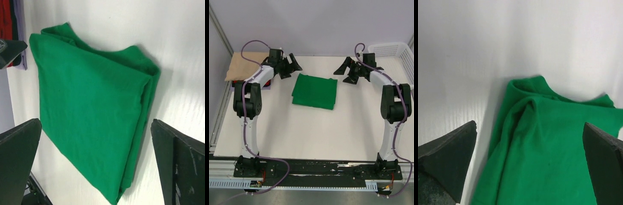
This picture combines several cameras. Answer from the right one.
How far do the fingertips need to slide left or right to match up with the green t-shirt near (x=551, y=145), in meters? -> 0.028 meters right
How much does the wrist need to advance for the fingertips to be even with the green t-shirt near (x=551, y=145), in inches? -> 1.1 inches
